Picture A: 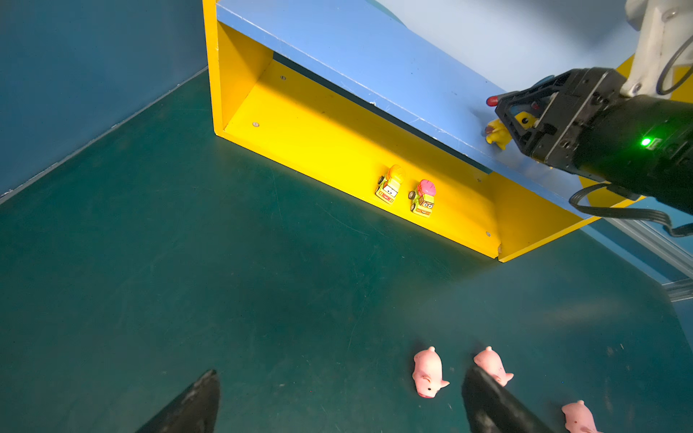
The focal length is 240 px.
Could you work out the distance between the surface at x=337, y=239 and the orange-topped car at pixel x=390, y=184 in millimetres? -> 108 mm
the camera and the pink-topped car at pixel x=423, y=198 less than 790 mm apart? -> yes
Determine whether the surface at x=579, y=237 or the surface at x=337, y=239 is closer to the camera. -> The surface at x=337, y=239, it seems.
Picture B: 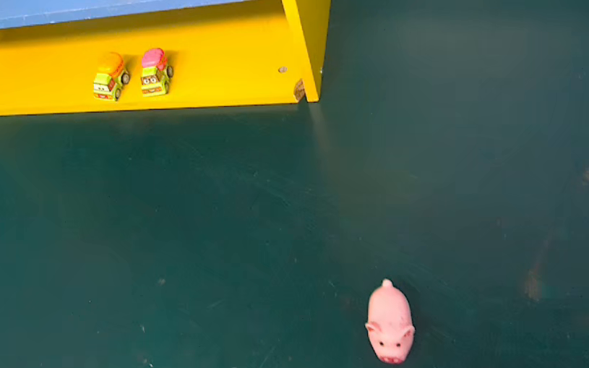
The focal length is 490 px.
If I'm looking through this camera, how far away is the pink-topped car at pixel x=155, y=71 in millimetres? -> I'd say 544 mm.
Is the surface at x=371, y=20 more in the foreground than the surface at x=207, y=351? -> no
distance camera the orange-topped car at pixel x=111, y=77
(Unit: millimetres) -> About 555 mm from the camera.
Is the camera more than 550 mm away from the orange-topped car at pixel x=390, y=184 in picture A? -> no
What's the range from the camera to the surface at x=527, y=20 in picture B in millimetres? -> It's roughly 525 mm from the lens.
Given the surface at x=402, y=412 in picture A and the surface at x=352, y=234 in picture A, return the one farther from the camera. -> The surface at x=352, y=234 in picture A is the farther one.
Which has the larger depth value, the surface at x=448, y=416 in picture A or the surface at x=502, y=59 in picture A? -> That would be the surface at x=502, y=59 in picture A.
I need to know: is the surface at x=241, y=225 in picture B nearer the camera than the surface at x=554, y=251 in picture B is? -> no
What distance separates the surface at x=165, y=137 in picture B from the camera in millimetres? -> Estimated at 538 mm.
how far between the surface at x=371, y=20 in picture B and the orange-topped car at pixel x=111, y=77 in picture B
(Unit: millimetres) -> Looks like 315 mm.
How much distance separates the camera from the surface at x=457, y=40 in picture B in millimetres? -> Looks like 531 mm.
